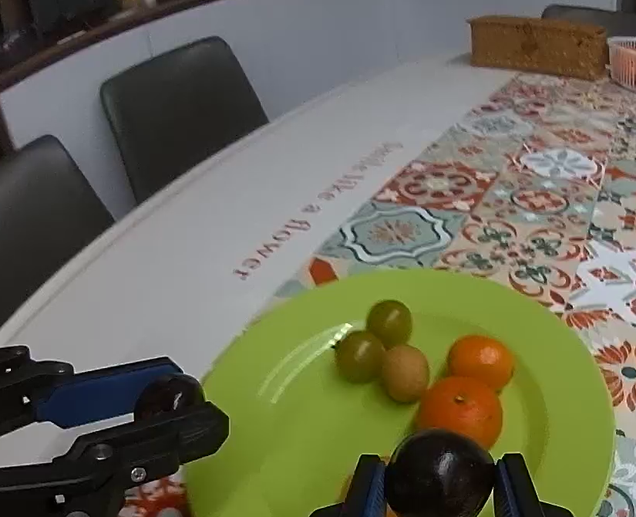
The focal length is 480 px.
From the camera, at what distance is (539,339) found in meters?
0.237

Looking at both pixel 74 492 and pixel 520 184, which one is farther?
pixel 520 184

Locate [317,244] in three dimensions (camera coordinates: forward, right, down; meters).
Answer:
(0.399, -0.001, -0.012)

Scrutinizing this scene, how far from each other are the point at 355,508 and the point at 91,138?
3.493ft

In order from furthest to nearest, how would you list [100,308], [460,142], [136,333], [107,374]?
[460,142] > [100,308] > [136,333] > [107,374]

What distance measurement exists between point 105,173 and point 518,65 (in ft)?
2.899

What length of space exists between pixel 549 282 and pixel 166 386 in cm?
25.5

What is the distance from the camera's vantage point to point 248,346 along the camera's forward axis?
28.3 cm

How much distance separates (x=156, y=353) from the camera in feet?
1.094

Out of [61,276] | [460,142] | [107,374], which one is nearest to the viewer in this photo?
[107,374]

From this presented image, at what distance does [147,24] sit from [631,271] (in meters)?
1.127

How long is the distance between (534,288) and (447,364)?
0.361 feet

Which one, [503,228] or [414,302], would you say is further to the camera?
[503,228]

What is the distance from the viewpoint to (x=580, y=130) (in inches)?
20.51

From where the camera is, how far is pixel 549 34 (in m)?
0.727

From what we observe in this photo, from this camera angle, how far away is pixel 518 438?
20.2 cm

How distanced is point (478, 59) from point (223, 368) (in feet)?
2.660

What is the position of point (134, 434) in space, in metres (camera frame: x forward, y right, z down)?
(0.129, -0.058, 0.049)

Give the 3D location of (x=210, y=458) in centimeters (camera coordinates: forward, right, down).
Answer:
(22.4, -5.9, 9.8)

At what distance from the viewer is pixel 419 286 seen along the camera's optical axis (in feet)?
0.966

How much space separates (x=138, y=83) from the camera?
0.968m

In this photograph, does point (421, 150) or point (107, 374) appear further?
point (421, 150)

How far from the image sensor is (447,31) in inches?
68.18
